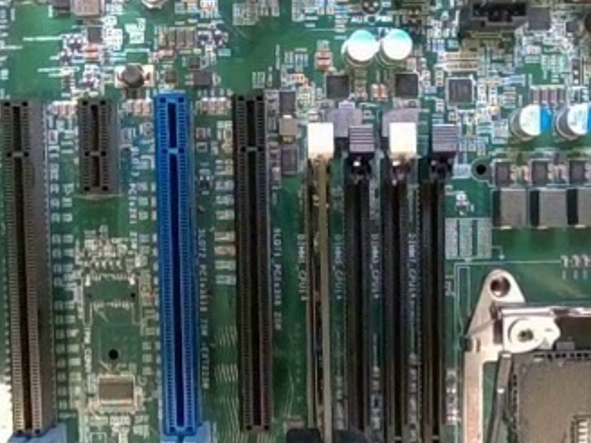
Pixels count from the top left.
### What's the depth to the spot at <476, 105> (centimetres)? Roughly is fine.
~20 centimetres

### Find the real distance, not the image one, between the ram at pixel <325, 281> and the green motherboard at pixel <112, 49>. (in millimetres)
~87 millimetres

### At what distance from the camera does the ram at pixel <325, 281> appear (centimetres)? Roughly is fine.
~19 centimetres

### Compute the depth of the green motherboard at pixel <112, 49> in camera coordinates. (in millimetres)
~196 millimetres

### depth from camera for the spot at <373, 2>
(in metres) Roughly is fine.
~0.20 metres

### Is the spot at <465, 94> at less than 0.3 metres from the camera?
Yes

